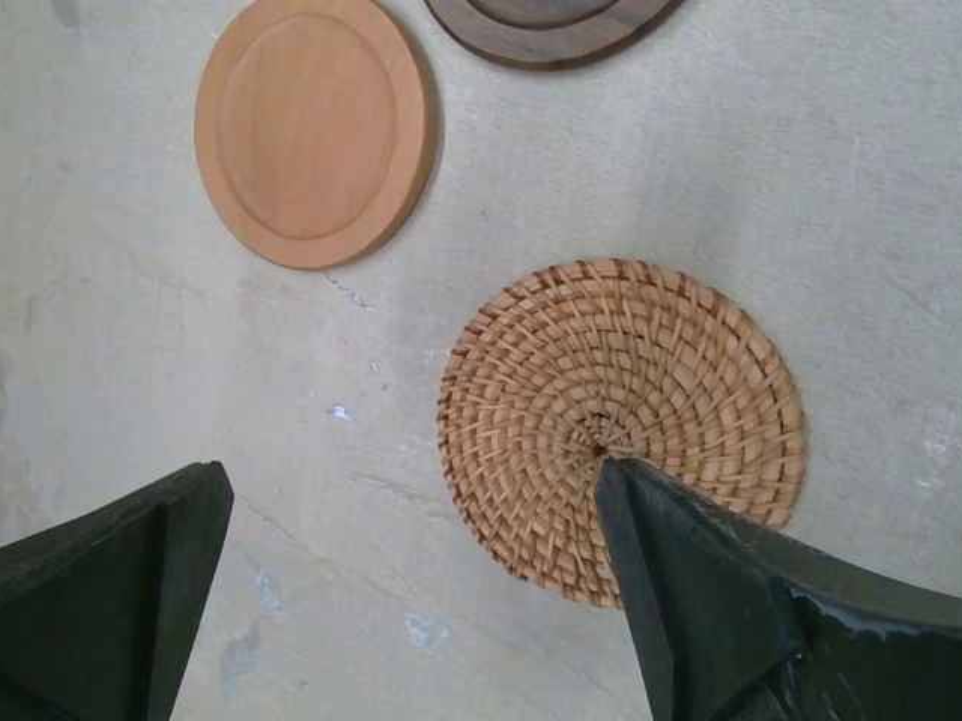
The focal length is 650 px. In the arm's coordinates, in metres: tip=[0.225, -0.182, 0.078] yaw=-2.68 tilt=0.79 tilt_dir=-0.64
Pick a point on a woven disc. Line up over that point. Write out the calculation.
Woven disc: at (615, 364)
Where the gripper would land: (505, 420)
Offset right in the picture ≈ 0.033 m
Offset up in the picture ≈ 0.019 m
Picture right, in the arm's axes = (cos(yaw), sin(yaw)) = (cos(-2.68), sin(-2.68)) = (-0.895, -0.445)
Picture up, in the arm's axes = (-sin(yaw), cos(yaw)) = (0.445, -0.895)
Move = offset right · picture right + offset up · picture up = 0.033 · (-0.895, -0.445) + 0.019 · (0.445, -0.895) = (-0.021, -0.032) m
New position = tip + move = (0.225, -0.182) + (-0.021, -0.032) = (0.204, -0.214) m
Distance to move = √((-0.021)² + (-0.032)²) = 0.038 m
Lined up already (within 0.02 m)? 0.038 ≥ 0.02, so no
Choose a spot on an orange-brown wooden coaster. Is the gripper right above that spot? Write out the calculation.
Orange-brown wooden coaster: at (314, 96)
Where the gripper would land: (505, 420)
Offset right in the picture ≈ -0.065 m
Offset up in the picture ≈ 0.103 m
Picture right, in the arm's axes = (cos(yaw), sin(yaw)) = (cos(-2.68), sin(-2.68)) = (-0.895, -0.445)
Picture up, in the arm's axes = (-sin(yaw), cos(yaw)) = (0.445, -0.895)
Move = offset right · picture right + offset up · picture up = -0.065 · (-0.895, -0.445) + 0.103 · (0.445, -0.895) = (0.104, -0.063) m
New position = tip + move = (0.225, -0.182) + (0.104, -0.063) = (0.329, -0.245) m
Distance to move = √(0.104² + (-0.063)²) = 0.122 m
Lined up (within 0.02 m)? 0.122 ≥ 0.02, so no
